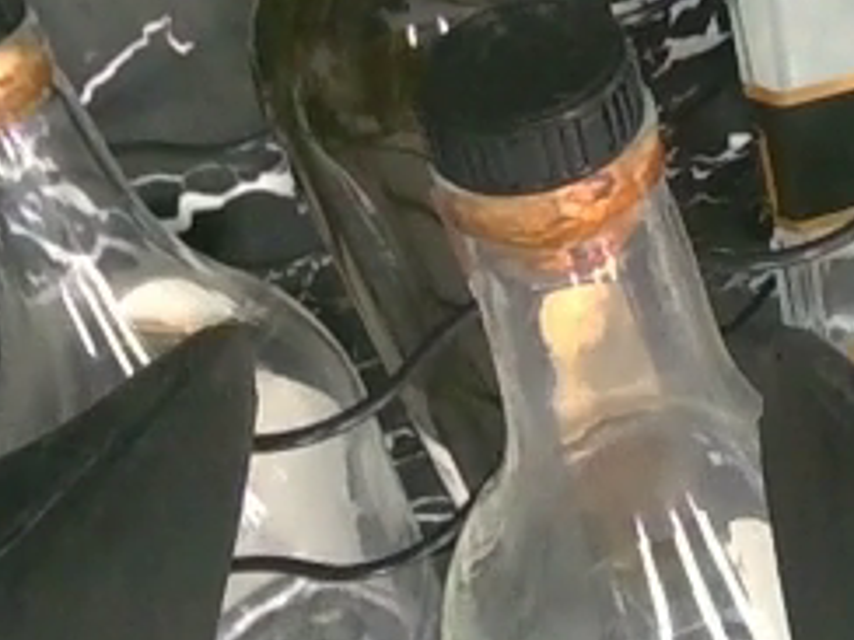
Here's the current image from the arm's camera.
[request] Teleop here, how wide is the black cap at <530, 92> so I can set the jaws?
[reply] 27 mm
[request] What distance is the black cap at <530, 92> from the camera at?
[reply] 164 mm
